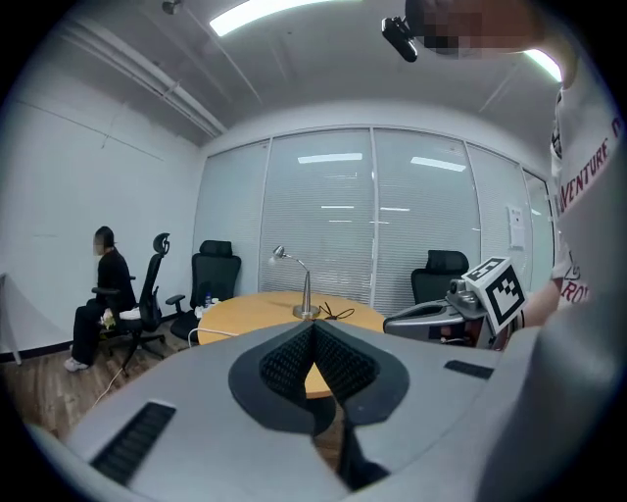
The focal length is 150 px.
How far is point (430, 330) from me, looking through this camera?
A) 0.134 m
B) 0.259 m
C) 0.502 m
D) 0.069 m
A)
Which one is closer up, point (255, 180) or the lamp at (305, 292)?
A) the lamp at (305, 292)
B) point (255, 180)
A)
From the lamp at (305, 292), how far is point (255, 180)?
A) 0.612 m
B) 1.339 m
B)
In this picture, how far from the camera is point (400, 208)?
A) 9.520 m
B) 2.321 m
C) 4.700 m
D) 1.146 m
D)
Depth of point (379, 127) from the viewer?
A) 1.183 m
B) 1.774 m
A)
